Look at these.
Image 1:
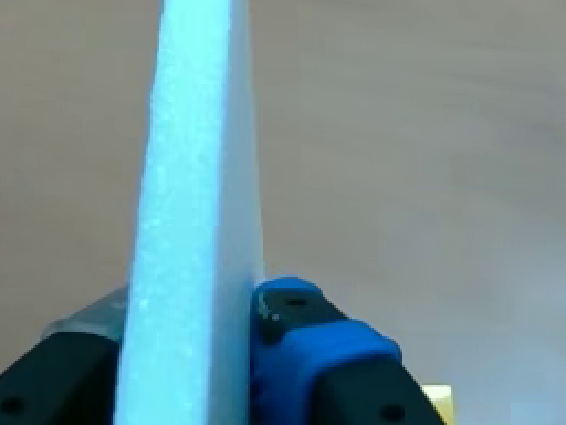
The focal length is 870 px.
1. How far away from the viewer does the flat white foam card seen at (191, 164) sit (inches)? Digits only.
3.3
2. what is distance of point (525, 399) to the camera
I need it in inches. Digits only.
9.7
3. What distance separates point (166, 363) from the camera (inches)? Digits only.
2.9
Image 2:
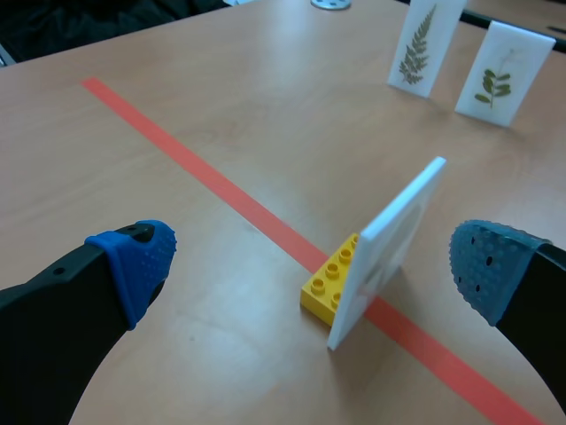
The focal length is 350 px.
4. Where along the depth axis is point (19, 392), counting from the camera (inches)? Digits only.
2.4
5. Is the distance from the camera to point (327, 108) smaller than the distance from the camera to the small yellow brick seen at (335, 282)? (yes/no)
No
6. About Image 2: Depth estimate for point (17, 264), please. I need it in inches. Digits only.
9.6
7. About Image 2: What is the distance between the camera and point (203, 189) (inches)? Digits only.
11.9
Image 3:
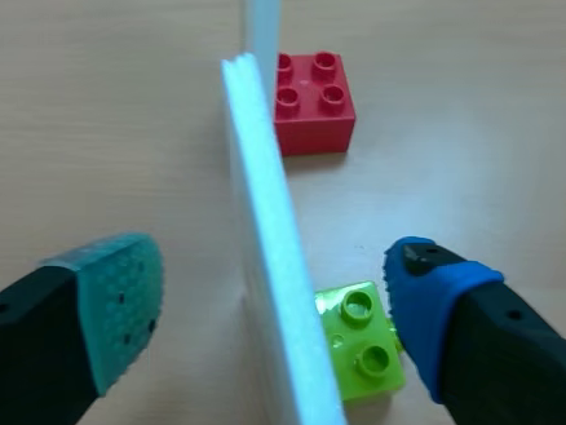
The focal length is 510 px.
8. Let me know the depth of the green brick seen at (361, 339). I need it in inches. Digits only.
6.0
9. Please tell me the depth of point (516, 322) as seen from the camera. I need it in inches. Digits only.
3.5
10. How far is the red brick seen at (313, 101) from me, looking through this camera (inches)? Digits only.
7.2
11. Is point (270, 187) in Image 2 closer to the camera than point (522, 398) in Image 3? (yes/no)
No
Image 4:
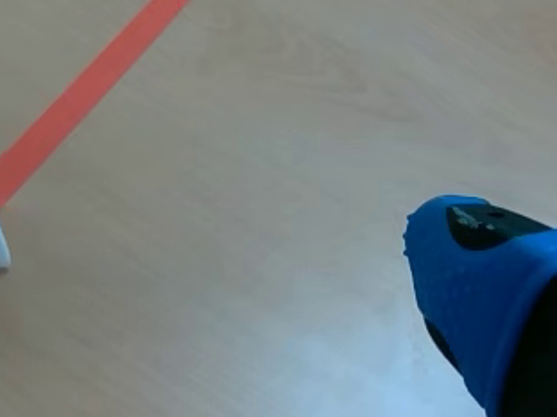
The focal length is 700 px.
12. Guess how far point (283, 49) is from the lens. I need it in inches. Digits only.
16.4
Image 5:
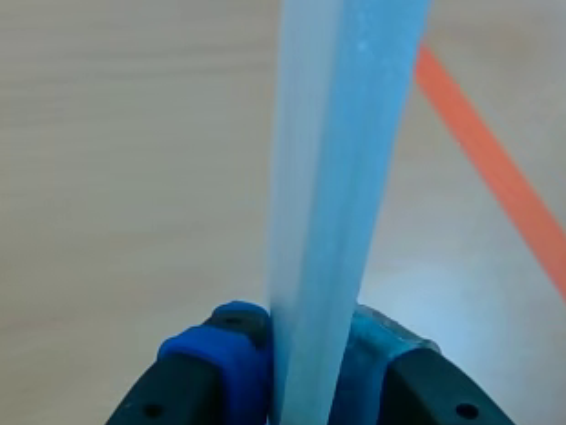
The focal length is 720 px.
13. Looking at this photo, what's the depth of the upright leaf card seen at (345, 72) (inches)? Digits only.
2.6
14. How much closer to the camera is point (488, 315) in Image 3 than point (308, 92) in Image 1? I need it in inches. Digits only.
8.6
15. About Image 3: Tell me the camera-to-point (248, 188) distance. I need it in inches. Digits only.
3.2
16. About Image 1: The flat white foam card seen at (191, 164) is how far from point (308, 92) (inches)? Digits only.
9.1
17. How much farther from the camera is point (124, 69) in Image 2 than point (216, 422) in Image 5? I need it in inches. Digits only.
13.5
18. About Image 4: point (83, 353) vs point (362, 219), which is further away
point (362, 219)
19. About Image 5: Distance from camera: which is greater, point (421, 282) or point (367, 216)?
point (421, 282)
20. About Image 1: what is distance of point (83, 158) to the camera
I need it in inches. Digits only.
11.5
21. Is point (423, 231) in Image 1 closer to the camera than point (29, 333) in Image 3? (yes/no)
No
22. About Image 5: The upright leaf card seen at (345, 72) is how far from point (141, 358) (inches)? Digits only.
8.1
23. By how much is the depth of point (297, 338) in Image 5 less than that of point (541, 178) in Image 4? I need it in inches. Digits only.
12.3
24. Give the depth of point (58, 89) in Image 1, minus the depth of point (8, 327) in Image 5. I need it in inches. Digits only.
2.1
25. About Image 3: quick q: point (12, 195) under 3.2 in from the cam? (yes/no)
No
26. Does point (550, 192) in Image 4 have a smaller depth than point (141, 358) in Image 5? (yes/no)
No
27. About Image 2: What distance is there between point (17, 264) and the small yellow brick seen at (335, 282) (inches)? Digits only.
8.8
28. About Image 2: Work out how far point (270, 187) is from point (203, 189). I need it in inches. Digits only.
2.3
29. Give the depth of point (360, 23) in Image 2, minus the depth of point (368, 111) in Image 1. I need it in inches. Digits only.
11.1
